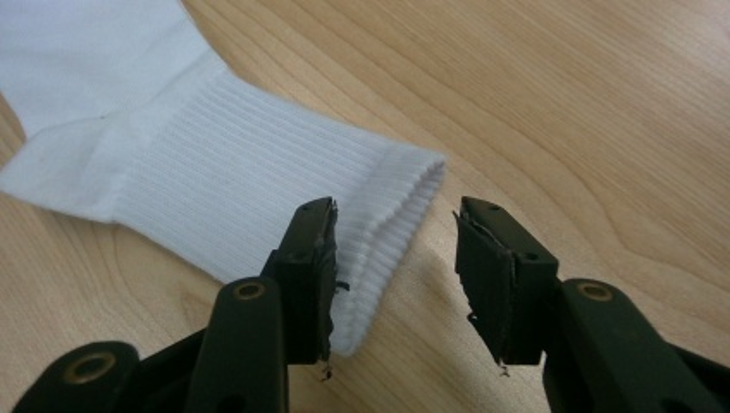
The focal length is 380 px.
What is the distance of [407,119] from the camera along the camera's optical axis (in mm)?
155

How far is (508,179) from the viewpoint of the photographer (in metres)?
0.144

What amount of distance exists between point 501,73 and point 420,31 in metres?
0.041

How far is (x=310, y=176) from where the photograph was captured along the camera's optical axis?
0.134m

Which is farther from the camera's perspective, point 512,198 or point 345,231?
point 512,198

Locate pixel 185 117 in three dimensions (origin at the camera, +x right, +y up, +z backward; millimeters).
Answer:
(-72, 36, -150)

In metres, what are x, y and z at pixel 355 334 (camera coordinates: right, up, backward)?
(-0.003, -0.041, -0.119)

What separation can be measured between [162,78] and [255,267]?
3.80 inches

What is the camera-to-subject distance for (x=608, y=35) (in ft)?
0.536

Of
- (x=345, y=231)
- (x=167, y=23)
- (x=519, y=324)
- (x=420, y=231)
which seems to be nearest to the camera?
(x=519, y=324)

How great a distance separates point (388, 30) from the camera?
17.1cm

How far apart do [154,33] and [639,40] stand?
211 millimetres

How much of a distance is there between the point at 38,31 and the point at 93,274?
0.110 metres

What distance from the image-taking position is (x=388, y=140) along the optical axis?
143 millimetres

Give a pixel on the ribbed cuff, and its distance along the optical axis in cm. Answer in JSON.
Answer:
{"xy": [379, 214], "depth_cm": 11.2}

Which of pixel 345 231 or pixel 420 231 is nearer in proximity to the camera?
pixel 345 231

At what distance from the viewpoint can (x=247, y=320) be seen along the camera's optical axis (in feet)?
0.199

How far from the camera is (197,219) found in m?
0.130
